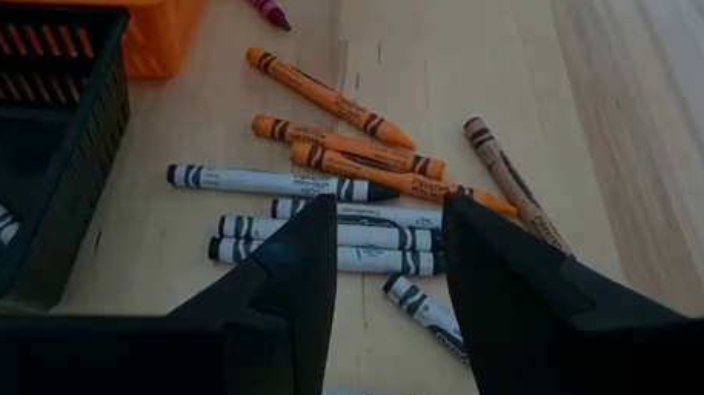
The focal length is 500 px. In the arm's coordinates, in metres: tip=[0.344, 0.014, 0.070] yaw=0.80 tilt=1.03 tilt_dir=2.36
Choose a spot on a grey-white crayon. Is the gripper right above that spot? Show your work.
Grey-white crayon: pixel (405, 294)
Going straight down, the gripper lands at: (369, 327)
Offset right in the image ≈ 0.012 m
Offset up in the image ≈ 0.009 m
Image right, in the arm's axes = (cos(yaw), sin(yaw)) = (cos(0.80), sin(0.80)) = (0.697, 0.717)
Image up, in the arm's axes = (-sin(yaw), cos(yaw)) = (-0.717, 0.697)
Move = offset right × image right + offset up × image up = 0.012 × (0.697, 0.717) + 0.009 × (-0.717, 0.697) = (0.002, 0.015) m
New position = tip + move = (0.344, 0.014) + (0.002, 0.015) = (0.346, 0.029) m
Length of the move = √(0.002² + 0.015²) = 0.015 m
Lined up (within 0.02 m)? 0.015 < 0.02, so yes
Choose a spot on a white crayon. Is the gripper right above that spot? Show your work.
White crayon: pixel (397, 237)
Going straight down, the gripper lands at: (369, 327)
Offset right in the image ≈ 0.011 m
Offset up in the image ≈ 0.030 m
Image right, in the arm's axes = (cos(yaw), sin(yaw)) = (cos(0.80), sin(0.80)) = (0.697, 0.717)
Image up, in the arm's axes = (-sin(yaw), cos(yaw)) = (-0.717, 0.697)
Move = offset right × image right + offset up × image up = 0.011 × (0.697, 0.717) + 0.030 × (-0.717, 0.697) = (-0.014, 0.029) m
New position = tip + move = (0.344, 0.014) + (-0.014, 0.029) = (0.330, 0.043) m
Length of the move = √((-0.014)² + 0.029²) = 0.032 m
Lined up (within 0.02 m)? 0.032 ≥ 0.02, so no
